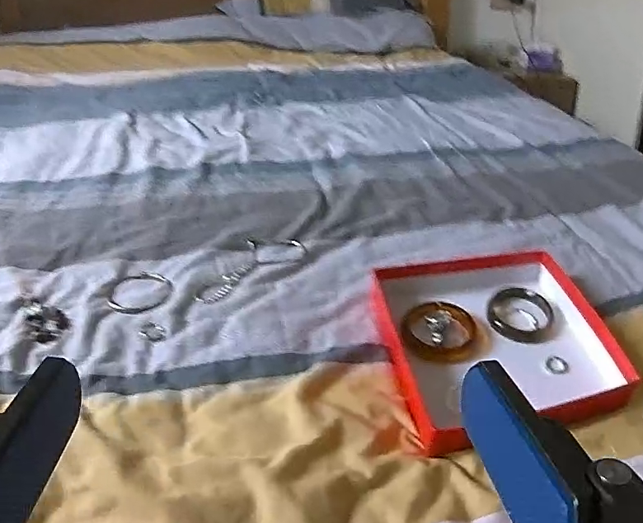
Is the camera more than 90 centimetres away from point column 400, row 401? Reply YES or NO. NO.
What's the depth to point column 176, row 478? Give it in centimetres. Approximately 32.7 centimetres.
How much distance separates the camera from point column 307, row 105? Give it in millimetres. Approximately 1093 millimetres.
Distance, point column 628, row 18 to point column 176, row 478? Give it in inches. Approximately 77.3 inches.
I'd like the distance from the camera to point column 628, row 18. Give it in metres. Approximately 1.457 metres.
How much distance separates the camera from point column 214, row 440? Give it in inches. Approximately 14.5 inches.
